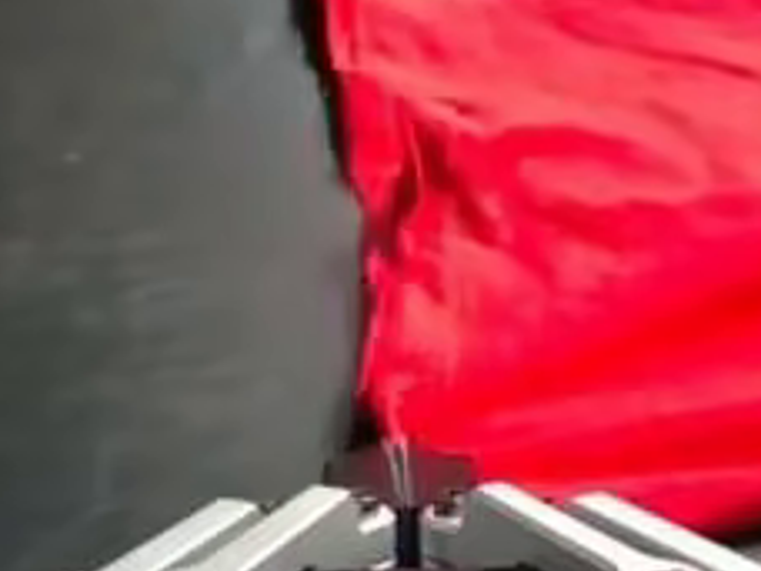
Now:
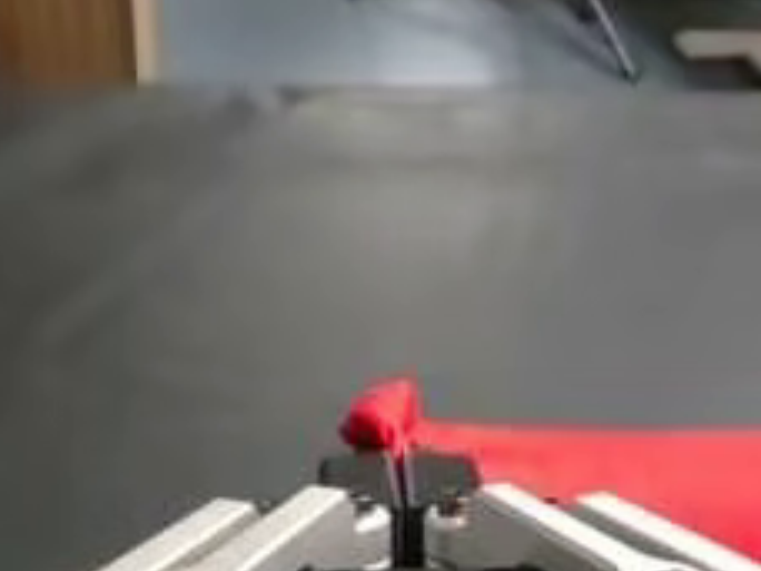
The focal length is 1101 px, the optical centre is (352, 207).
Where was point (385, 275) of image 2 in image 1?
out of view
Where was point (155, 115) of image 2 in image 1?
out of view
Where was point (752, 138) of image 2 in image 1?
out of view
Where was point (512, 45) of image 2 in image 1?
out of view
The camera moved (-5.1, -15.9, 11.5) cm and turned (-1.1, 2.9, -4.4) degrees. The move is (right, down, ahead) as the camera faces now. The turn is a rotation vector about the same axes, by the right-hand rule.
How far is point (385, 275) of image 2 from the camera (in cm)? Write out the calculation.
Match in image 1: out of view, so can't triangulate
Estimated depth ≈ 36.3 cm
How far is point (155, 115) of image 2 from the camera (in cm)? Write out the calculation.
Match in image 1: out of view, so can't triangulate
Estimated depth ≈ 42.9 cm
